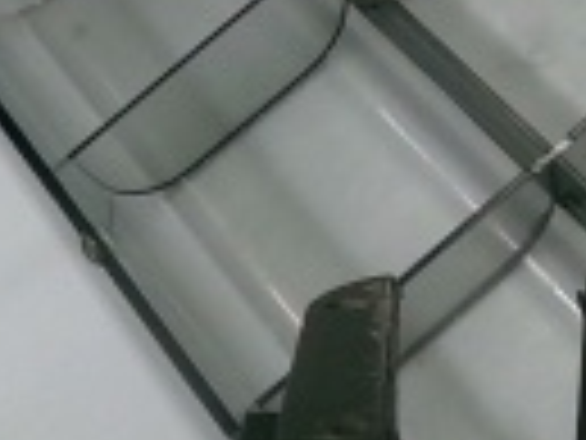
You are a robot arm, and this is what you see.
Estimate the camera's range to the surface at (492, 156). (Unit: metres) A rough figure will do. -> 0.18 metres.
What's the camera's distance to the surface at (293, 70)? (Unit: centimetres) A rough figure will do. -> 20 centimetres.
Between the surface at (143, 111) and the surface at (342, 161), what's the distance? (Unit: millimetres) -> 37 millimetres.
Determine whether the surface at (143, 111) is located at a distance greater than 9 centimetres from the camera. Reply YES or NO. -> YES.
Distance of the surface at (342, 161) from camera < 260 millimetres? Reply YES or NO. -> YES.
